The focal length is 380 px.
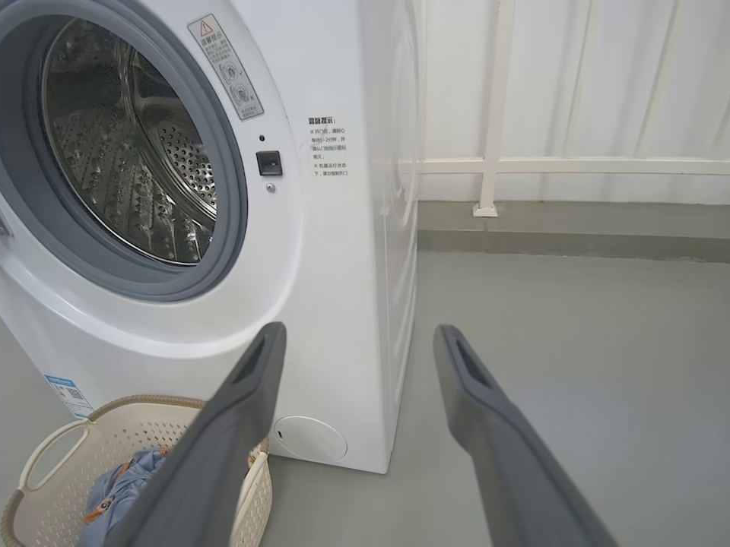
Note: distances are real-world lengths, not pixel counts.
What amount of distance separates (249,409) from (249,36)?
29.1 cm

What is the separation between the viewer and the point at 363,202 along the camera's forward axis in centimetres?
30.8

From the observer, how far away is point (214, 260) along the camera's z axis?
39.2 cm

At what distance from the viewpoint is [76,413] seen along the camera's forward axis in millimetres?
630

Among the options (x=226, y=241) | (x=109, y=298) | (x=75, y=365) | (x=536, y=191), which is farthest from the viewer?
(x=536, y=191)

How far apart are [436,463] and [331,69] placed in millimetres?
520

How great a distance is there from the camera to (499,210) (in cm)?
114.1

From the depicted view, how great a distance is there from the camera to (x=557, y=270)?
981mm

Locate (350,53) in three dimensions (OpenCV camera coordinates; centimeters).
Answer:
(-1.0, -15.0, 25.4)

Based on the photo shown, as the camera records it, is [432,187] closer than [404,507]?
No

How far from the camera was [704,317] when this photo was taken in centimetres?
78.2

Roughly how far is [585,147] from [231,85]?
1013 millimetres

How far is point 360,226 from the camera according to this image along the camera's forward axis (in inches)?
12.58

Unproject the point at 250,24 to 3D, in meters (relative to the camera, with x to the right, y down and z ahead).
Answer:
(-0.080, -0.175, 0.256)

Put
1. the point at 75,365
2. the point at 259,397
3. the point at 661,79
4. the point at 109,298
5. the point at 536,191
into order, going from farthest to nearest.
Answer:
the point at 536,191, the point at 661,79, the point at 75,365, the point at 109,298, the point at 259,397

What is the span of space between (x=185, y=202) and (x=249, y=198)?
0.980ft

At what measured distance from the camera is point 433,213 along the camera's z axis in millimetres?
1134

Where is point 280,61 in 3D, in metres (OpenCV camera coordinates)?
(-0.061, -0.153, 0.266)

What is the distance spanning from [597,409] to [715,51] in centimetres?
87.4

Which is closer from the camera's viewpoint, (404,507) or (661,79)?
(404,507)

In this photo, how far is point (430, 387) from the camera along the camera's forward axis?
66.6 centimetres

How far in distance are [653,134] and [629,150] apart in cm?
6.2

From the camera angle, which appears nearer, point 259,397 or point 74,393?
point 259,397
